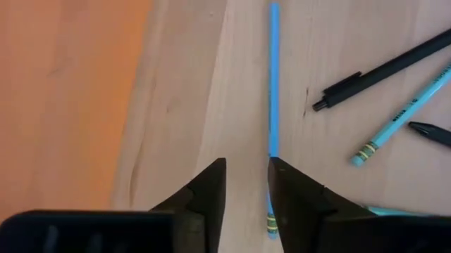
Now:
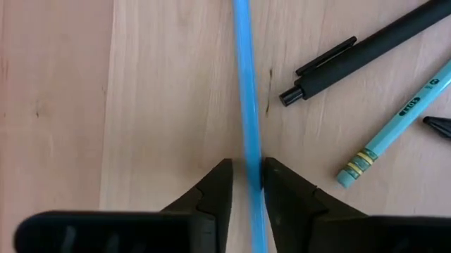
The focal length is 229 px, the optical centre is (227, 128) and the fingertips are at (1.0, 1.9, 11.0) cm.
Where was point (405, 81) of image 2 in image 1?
[395, 99]
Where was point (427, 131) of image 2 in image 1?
[412, 131]
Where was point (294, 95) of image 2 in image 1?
[321, 105]
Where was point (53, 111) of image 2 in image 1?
[176, 109]
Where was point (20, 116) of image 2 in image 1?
[161, 112]
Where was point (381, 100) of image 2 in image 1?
[380, 111]
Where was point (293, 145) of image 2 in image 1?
[320, 138]
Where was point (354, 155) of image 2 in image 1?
[362, 146]
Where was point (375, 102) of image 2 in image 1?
[376, 112]
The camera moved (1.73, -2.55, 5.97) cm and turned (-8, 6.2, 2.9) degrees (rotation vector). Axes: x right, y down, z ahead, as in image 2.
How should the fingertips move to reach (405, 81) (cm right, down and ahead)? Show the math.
In image 1: (395, 99)
Lens distortion: small
With the camera's turn undone = (395, 99) rotated by (8, -6.2, -2.9) degrees = (361, 61)
Disparity in x = 361 - 405 = -44 px
Pixels from centre = 361 - 227 = 134 px
Depth = (focal length * move right - pixels from centre * move ahead) / disparity = (229 * 1.73 - 134 * 5.97) / (-44) = (396.17 - 799.98) / (-44) = -403.81 / (-44) = 9.2 cm
Right of the camera = (x - centre x) * depth / focal length = (405 - 227) * 9.2 / 229 = 7.2 cm
Down from the camera = (y - centre y) * depth / focal length = (81 - 128) * 9.2 / 229 = -1.9 cm
Offset = (right, down, depth) - fingertips = (7.2, -1.9, 9.2) - (1.0, 1.9, 11.0) = (6.2, -3.8, -1.8) cm
Between the fingers? no
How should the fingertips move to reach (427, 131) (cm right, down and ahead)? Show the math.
In image 1: (412, 131)
Lens distortion: small
With the camera's turn undone = (412, 131) rotated by (8, -6.2, -2.9) degrees = (375, 92)
Disparity in x = 375 - 427 = -52 px
Pixels from centre = 375 - 227 = 148 px
Depth = (focal length * move right - pixels from centre * move ahead) / disparity = (229 * 1.73 - 148 * 5.97) / (-52) = (396.17 - 883.56) / (-52) = -487.39 / (-52) = 9.4 cm
Right of the camera = (x - centre x) * depth / focal length = (427 - 227) * 9.4 / 229 = 8.2 cm
Down from the camera = (y - centre y) * depth / focal length = (131 - 128) * 9.4 / 229 = 0.1 cm
Offset = (right, down, depth) - fingertips = (8.2, 0.1, 9.4) - (1.0, 1.9, 11.0) = (7.2, -1.8, -1.6) cm
Between the fingers? no
